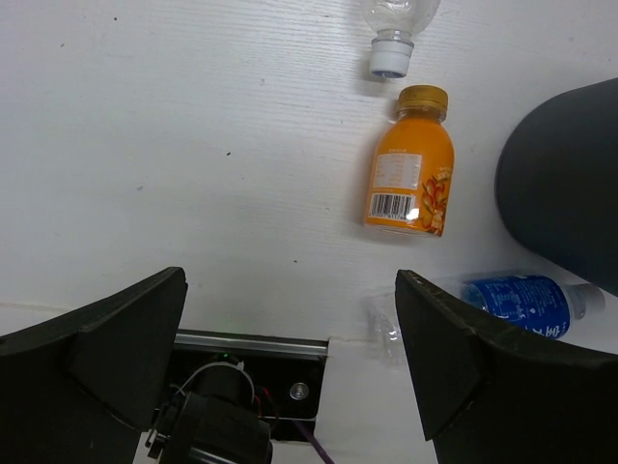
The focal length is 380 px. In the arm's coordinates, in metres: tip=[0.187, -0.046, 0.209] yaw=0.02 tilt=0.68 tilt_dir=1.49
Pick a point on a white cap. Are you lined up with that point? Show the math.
White cap: pixel (389, 62)
Going straight down, the gripper lands at: (280, 208)
Error right in the picture ≈ 0.081 m
Error up in the picture ≈ 0.115 m
Picture right, in the arm's axes = (cos(yaw), sin(yaw)) = (cos(0.02), sin(0.02)) = (1.000, 0.020)
Picture up, in the arm's axes = (-sin(yaw), cos(yaw)) = (-0.020, 1.000)
Move = error right × picture right + error up × picture up = 0.081 × (1.000, 0.020) + 0.115 × (-0.020, 1.000) = (0.079, 0.117) m
New position = tip + move = (0.187, -0.046) + (0.079, 0.117) = (0.266, 0.071) m
Distance to move = √(0.079² + 0.117²) = 0.141 m
Lined up (within 0.02 m)? 0.141 ≥ 0.02, so no
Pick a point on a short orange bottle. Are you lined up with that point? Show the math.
Short orange bottle: pixel (415, 154)
Going straight down, the gripper lands at: (280, 208)
Error right in the picture ≈ 0.100 m
Error up in the picture ≈ 0.049 m
Picture right, in the arm's axes = (cos(yaw), sin(yaw)) = (cos(0.02), sin(0.02)) = (1.000, 0.020)
Picture up, in the arm's axes = (-sin(yaw), cos(yaw)) = (-0.020, 1.000)
Move = error right × picture right + error up × picture up = 0.100 × (1.000, 0.020) + 0.049 × (-0.020, 1.000) = (0.099, 0.051) m
New position = tip + move = (0.187, -0.046) + (0.099, 0.051) = (0.286, 0.005) m
Distance to move = √(0.099² + 0.051²) = 0.111 m
Lined up (within 0.02 m)? 0.111 ≥ 0.02, so no
